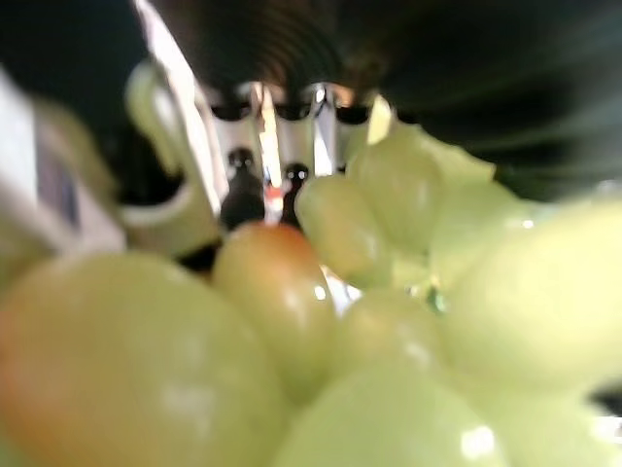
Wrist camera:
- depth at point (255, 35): 62 millimeters
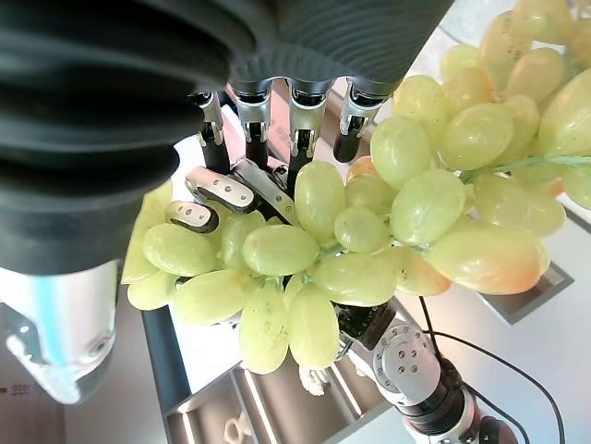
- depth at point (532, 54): 117 millimeters
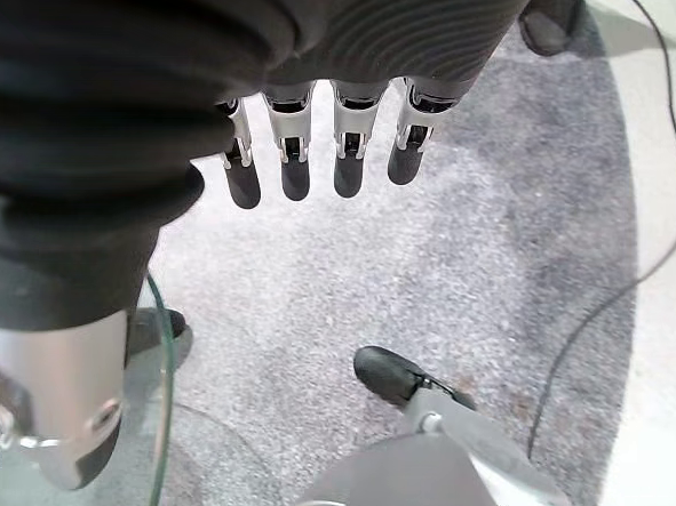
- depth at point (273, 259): 699 millimeters
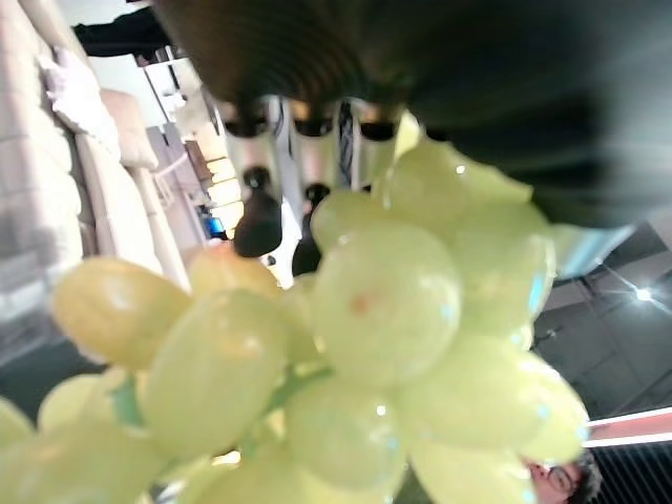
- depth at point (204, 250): 103 millimeters
